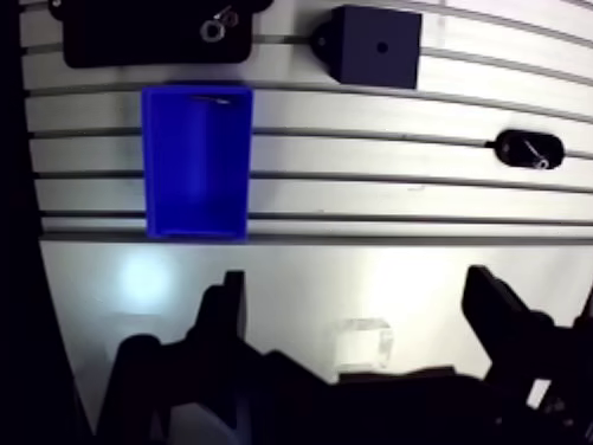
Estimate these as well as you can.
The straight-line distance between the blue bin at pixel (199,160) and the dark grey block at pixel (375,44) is 231 millimeters.
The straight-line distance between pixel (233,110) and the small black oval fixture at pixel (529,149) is 346 millimeters.
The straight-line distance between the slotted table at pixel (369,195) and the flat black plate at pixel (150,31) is 306 millimeters.
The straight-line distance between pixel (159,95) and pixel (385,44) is 216 millimeters.
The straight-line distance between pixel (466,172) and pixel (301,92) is 222 millimeters.
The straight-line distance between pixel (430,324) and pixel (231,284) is 510 millimeters.
